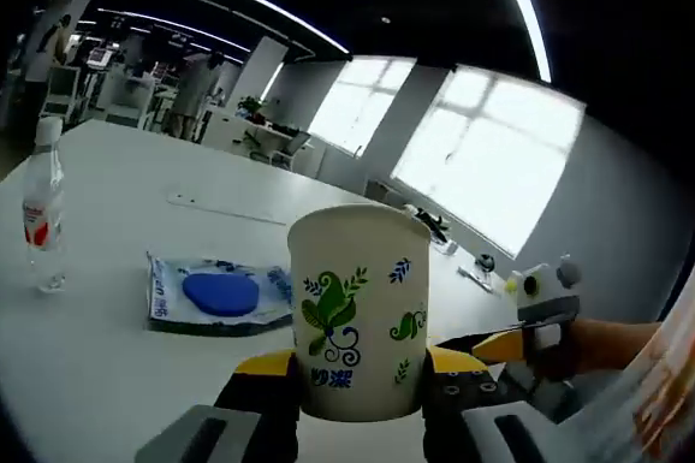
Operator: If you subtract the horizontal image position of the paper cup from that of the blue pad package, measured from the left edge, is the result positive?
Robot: no
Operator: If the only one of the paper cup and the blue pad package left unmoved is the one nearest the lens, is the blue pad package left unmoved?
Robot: no
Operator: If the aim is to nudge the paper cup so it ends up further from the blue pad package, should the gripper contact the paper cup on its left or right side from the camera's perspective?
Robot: left
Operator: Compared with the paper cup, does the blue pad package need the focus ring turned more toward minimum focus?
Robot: no
